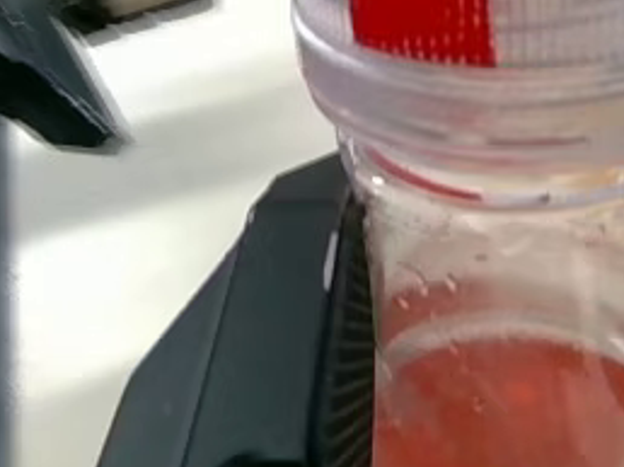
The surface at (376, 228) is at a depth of 8 centimetres.
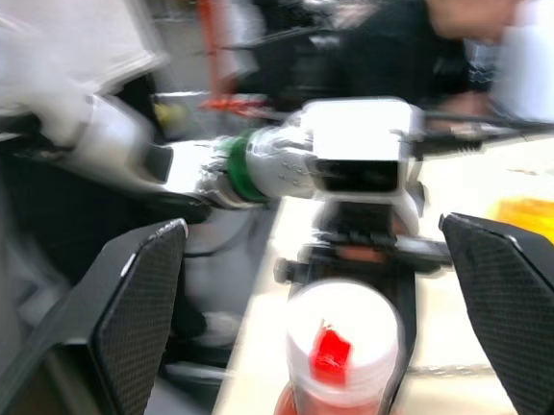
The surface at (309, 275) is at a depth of 19 centimetres.
